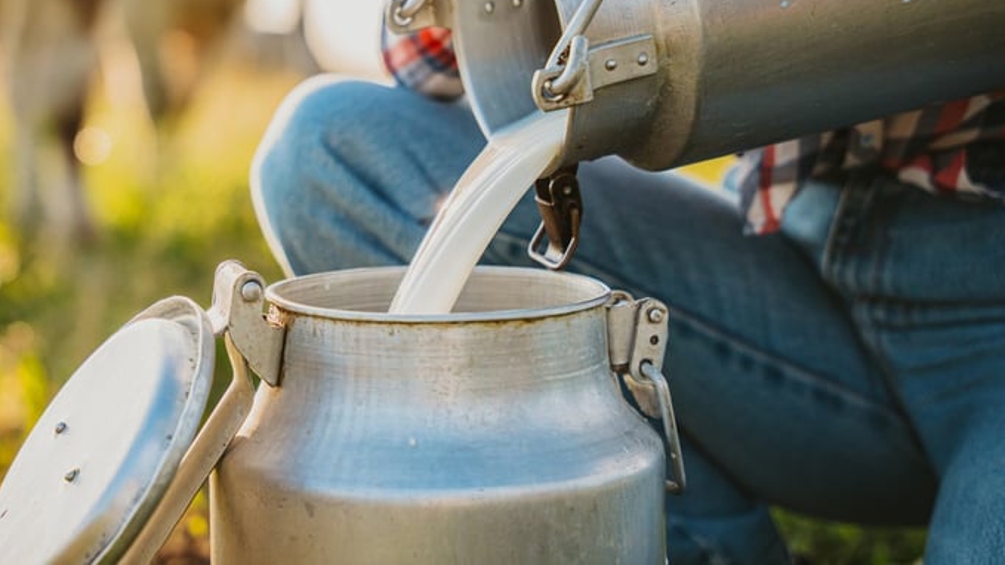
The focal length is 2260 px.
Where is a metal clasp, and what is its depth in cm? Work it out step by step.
Pixel: (646, 369)
Opposite edges: (623, 292), (681, 493)
Span in pixels = sqrt((681 - 623)^2 + (493 - 292)^2) = 209 px
Actual span: about 11.0 cm
Depth = focal length * actual span / span in pixels = 2260 * 11.0 / 209 = 118.9 cm
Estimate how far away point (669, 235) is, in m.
1.462
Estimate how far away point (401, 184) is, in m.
1.438
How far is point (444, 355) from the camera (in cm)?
112.4
